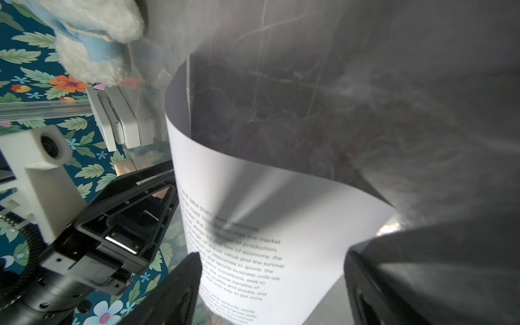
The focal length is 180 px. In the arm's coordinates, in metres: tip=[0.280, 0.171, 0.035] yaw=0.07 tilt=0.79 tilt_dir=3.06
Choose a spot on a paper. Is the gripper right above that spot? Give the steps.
Paper: pixel (260, 275)
Spot straight below the gripper: (302, 232)
Error right in the image ≈ -0.016 m
Error up in the image ≈ -0.033 m
Image right, in the arm's axes = (cos(yaw), sin(yaw)) = (cos(0.07), sin(0.07)) = (0.998, 0.070)
Image up, in the arm's axes = (-sin(yaw), cos(yaw)) = (-0.070, 0.998)
Move = error right × image right + error up × image up = -0.016 × (0.998, 0.070) + (-0.033) × (-0.070, 0.998) = (-0.014, -0.034) m
Goal = tip + move = (0.280, 0.171) + (-0.014, -0.034) = (0.266, 0.137) m
Length of the move = √((-0.014)² + (-0.034)²) = 0.037 m
Lined up (within 0.02 m)? 0.037 ≥ 0.02, so no
